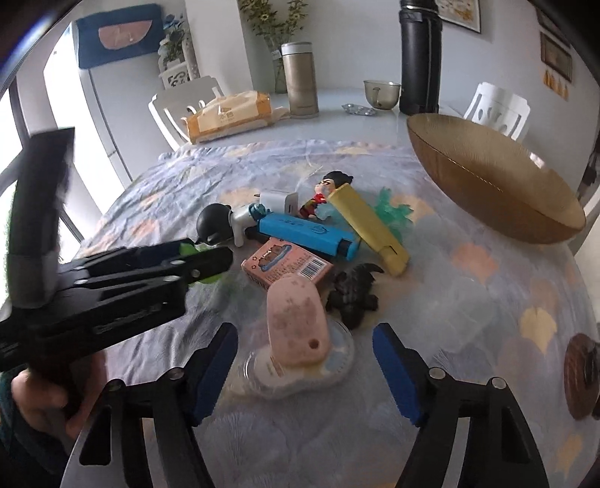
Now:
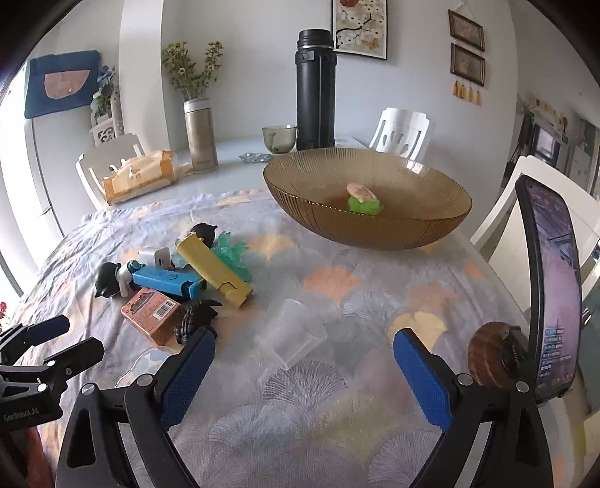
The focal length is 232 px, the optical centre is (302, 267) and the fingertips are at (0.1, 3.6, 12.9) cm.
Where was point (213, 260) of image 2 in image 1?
[373, 218]
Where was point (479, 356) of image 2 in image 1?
[572, 362]
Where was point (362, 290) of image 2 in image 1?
[499, 275]
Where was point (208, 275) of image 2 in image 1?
[367, 234]
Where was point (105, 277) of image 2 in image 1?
[211, 220]
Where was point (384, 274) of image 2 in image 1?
[514, 263]
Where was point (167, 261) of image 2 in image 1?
[295, 209]
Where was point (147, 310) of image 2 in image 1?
[286, 267]
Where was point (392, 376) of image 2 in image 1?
[522, 368]
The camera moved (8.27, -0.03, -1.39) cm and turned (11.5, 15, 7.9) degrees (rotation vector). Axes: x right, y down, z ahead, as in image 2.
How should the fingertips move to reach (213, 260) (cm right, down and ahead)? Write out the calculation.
Match in image 1: (373, 218)
Lens distortion: too large to triangulate
Depth by eye ~ 19.2 cm
Right of the camera ~ -7.7 cm
Down from the camera ~ -0.6 cm
From the fingertips = (right, down, depth) - fingertips = (-7.7, -0.6, 19.2) - (0.1, 3.6, 12.9) = (-7.8, -4.2, 6.3) cm
If I closed now, would that point be between the fingertips? no
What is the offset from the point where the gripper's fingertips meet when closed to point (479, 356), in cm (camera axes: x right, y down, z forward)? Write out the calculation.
Match in image 1: (572, 362)
Lens distortion: too large to triangulate
Depth by eye ~ 13.6 cm
Right of the camera ~ 14.3 cm
Down from the camera ~ 7.2 cm
From the fingertips = (right, down, depth) - fingertips = (14.3, 7.2, 13.6) - (0.1, 3.6, 12.9) = (14.2, 3.6, 0.7) cm
If I closed now, would that point be between the fingertips? no
